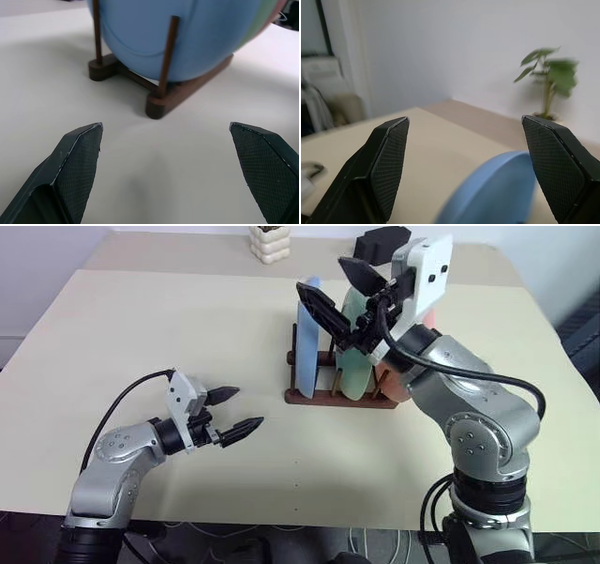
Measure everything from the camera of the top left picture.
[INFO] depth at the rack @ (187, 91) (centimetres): 21.9
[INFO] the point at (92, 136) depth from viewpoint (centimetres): 8.8
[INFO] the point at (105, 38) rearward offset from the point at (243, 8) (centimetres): 8.0
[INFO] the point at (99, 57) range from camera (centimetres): 22.2
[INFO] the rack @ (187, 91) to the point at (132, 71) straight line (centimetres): 7.2
